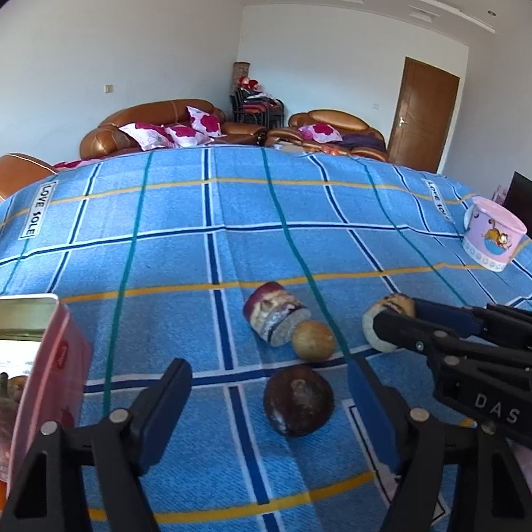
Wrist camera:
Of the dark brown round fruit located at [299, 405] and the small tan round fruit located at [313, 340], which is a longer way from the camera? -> small tan round fruit
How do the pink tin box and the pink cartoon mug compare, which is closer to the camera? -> pink tin box
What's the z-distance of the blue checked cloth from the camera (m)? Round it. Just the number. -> 0.21
